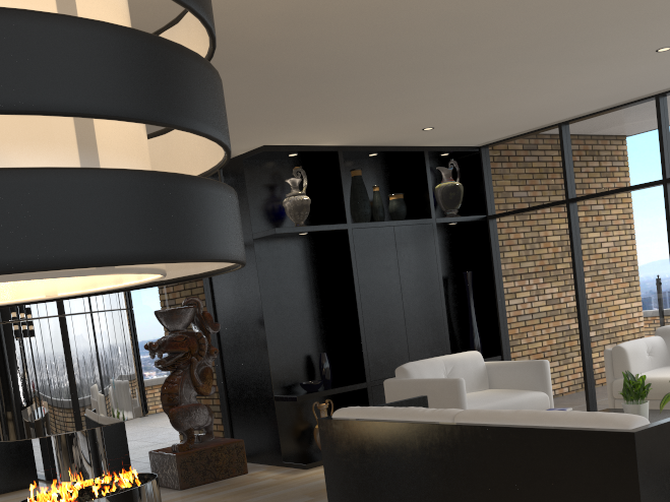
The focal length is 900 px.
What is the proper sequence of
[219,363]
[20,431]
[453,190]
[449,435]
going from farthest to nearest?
[453,190], [219,363], [20,431], [449,435]

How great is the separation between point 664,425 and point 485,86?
3.57m

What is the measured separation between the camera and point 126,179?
0.62m

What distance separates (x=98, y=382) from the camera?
459 centimetres

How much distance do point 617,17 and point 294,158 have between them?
354cm

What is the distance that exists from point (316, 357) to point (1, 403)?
157 inches

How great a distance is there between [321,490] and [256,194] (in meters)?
2.72

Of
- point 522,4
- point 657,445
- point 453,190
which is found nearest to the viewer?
point 657,445

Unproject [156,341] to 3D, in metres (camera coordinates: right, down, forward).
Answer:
(-1.51, 0.77, 7.55)

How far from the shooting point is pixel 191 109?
0.70m

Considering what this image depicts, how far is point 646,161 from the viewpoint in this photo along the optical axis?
25.6 ft

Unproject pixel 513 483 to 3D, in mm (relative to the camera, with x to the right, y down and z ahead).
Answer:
(783, 1008, 3824)

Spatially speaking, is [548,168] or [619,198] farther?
[548,168]

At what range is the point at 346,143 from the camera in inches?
317

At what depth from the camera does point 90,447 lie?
4680mm

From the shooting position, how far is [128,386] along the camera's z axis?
4.77 meters

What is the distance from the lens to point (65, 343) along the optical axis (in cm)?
450

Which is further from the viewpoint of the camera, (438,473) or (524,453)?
(438,473)

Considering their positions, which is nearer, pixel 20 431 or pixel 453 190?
pixel 20 431

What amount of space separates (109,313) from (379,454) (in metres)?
1.60

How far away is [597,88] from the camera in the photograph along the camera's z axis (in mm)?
7127

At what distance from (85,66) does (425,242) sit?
26.4 feet

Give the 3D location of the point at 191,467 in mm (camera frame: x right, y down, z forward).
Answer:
(-1197, 1797, 7296)
